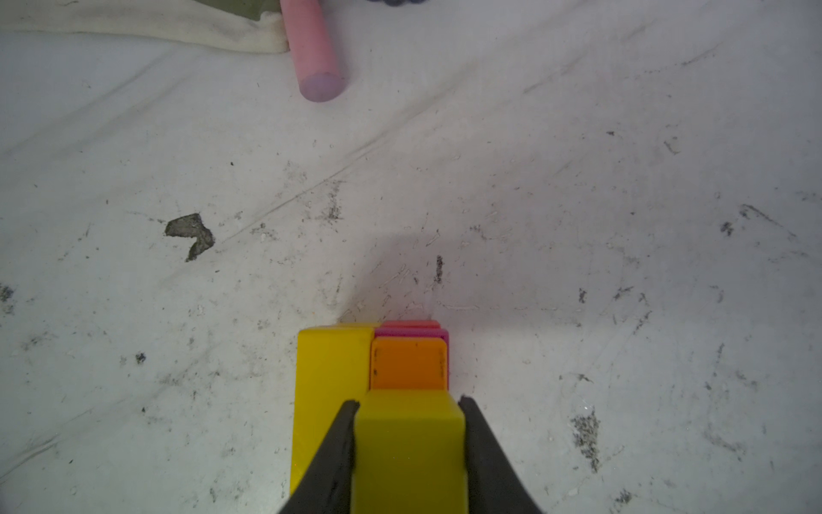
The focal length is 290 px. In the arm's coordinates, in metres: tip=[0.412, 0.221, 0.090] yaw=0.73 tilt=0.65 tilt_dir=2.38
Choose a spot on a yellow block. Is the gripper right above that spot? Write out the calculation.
Yellow block: at (409, 477)
Spot straight below the gripper: (402, 413)
Gap right in the picture ≈ 0.003 m
Gap up in the picture ≈ -0.008 m
Picture right, in the arm's axes = (cos(yaw), sin(yaw)) = (cos(0.73), sin(0.73)) = (0.745, 0.667)
Picture up, in the arm's axes = (-sin(yaw), cos(yaw)) = (-0.667, 0.745)
Move = gap right * picture right + gap up * picture up = 0.003 * (0.745, 0.667) + (-0.008) * (-0.667, 0.745) = (0.008, -0.004) m
Goal = tip + move = (0.412, 0.221) + (0.008, -0.004) = (0.420, 0.217) m
Length of the move = sqrt(0.008^2 + (-0.004)^2) = 0.009 m
Lined up (within 0.02 m)? 0.009 < 0.02, so yes
